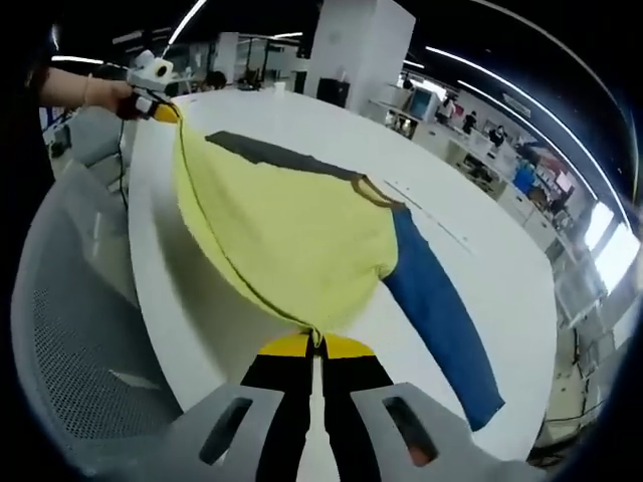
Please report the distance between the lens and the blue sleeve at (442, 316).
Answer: 26.4 cm.
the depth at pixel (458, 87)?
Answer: 405.3 cm.
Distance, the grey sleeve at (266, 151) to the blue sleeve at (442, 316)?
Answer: 53.4 cm.
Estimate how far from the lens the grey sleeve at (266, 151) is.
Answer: 51.1 cm.
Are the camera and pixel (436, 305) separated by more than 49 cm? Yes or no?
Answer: No.
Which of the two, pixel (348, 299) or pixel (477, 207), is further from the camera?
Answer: Pixel (477, 207).
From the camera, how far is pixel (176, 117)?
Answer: 23.2 cm.
